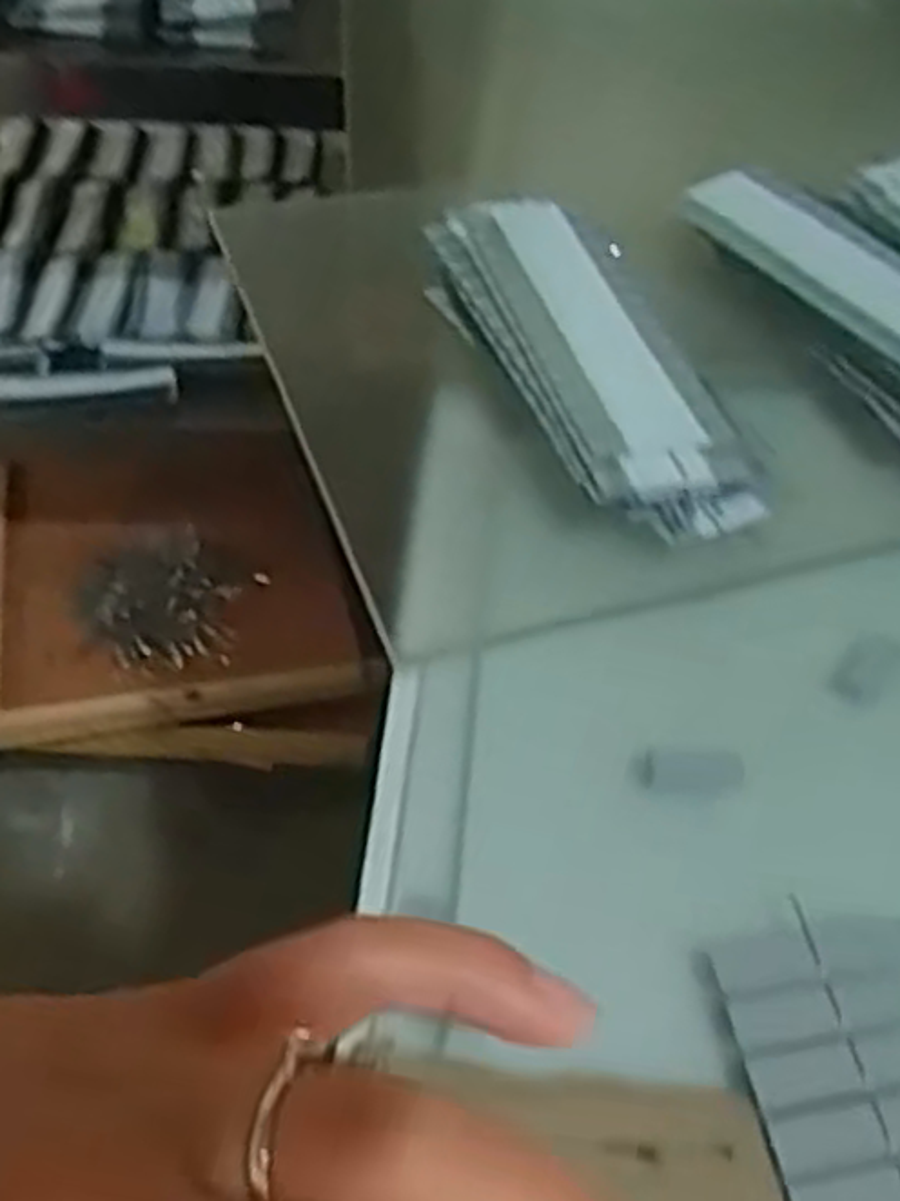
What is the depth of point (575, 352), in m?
0.333
